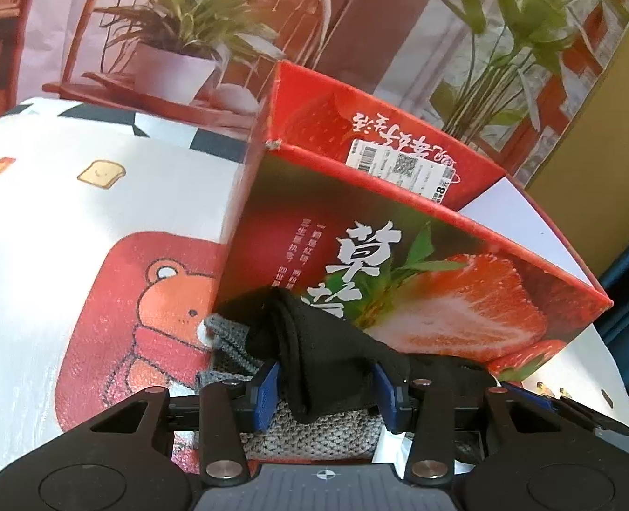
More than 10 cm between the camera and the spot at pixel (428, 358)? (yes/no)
yes
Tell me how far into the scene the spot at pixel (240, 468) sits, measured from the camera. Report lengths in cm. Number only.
5.7
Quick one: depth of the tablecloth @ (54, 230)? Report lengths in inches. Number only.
7.7
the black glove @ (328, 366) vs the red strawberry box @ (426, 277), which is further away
red strawberry box
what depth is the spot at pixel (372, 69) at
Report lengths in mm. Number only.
479
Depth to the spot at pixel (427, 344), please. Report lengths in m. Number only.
0.209
